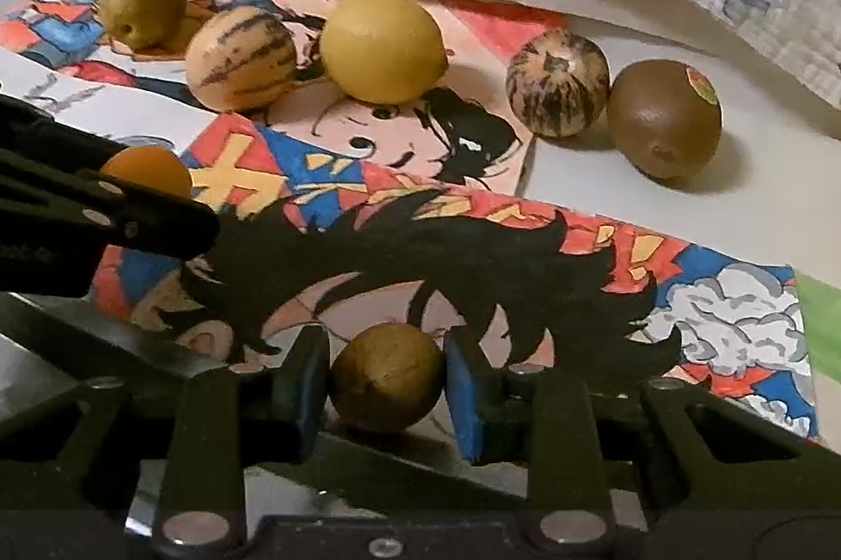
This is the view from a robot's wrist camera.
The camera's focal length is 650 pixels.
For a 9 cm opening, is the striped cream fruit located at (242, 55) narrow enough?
yes
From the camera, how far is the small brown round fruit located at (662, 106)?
Estimated at 26.4 cm.
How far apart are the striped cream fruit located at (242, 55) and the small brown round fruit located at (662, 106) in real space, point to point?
Somewhere around 18.8 cm.
